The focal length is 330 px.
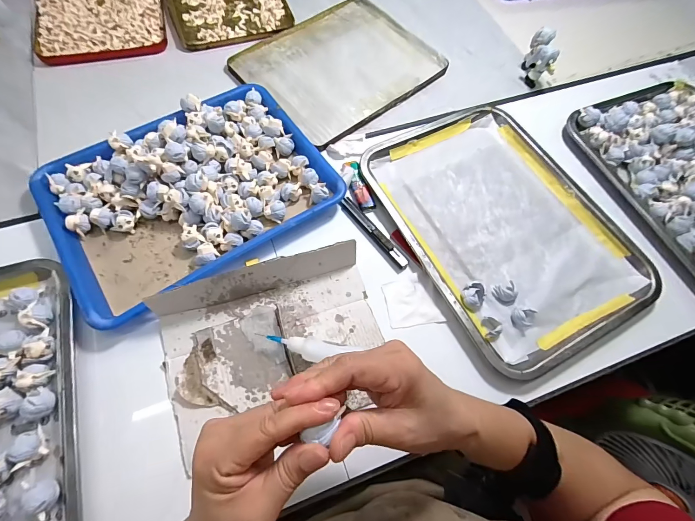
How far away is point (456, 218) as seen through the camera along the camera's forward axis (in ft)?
1.472

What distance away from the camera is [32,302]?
336 millimetres

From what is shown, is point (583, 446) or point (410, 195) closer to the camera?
point (583, 446)

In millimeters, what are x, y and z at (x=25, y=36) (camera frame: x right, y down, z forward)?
(-508, -353, 498)

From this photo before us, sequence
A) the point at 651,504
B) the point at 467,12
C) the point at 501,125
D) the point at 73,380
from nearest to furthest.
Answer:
the point at 651,504, the point at 73,380, the point at 501,125, the point at 467,12

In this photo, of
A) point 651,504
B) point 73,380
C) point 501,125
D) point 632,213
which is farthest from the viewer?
point 501,125

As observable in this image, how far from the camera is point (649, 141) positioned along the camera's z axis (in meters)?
0.482

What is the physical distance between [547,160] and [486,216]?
122 mm

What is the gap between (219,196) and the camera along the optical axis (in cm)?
40.5

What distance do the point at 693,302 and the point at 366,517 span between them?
432 mm

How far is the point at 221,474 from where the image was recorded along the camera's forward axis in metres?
0.183

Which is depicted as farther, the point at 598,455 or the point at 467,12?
the point at 467,12

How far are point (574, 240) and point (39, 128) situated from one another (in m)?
0.733

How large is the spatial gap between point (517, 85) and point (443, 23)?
0.189 metres

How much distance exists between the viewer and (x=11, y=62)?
47.9 cm

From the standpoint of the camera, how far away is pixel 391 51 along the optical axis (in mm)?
565

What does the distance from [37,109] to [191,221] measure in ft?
1.030

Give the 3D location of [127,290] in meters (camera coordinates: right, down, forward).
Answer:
(-0.251, 0.034, 0.366)

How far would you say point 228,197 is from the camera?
407 millimetres

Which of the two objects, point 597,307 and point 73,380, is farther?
point 597,307

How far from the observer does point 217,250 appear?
39.0cm

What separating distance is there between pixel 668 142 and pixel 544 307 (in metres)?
0.304

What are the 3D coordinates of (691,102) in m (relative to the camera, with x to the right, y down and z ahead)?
(0.501, -0.232, 0.517)
